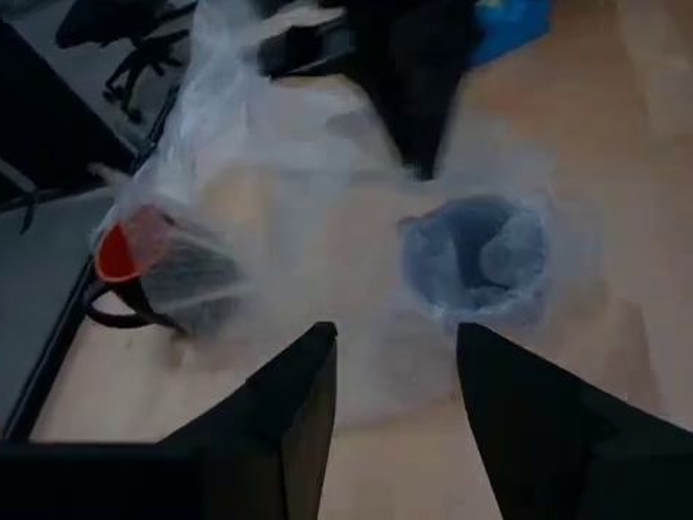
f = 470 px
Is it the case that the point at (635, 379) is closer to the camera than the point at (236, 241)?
yes
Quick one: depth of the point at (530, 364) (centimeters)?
8.1 cm
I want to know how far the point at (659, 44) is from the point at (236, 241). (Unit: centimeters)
46.9 cm
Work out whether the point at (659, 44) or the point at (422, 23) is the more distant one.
the point at (659, 44)
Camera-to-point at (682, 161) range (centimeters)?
36.7 cm
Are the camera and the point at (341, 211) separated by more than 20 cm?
yes
